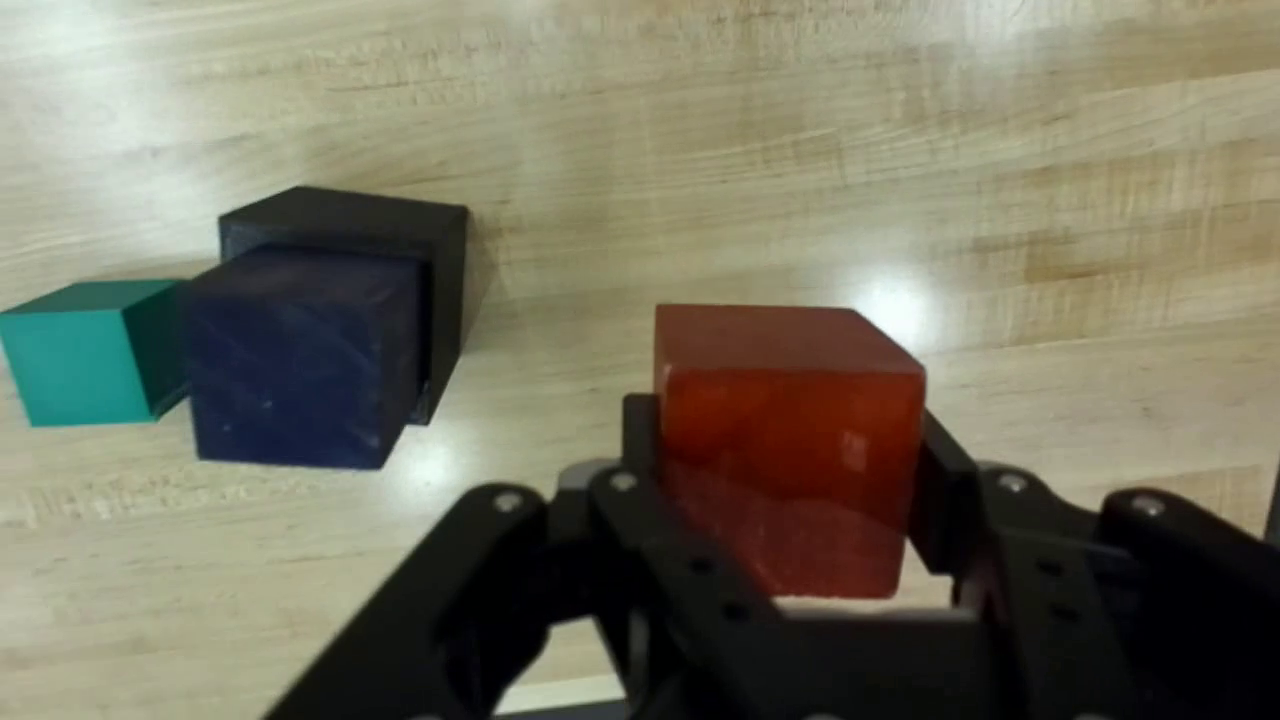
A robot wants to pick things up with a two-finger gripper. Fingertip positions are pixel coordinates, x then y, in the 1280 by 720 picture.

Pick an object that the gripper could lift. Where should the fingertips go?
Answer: [[183, 243], [427, 448]]

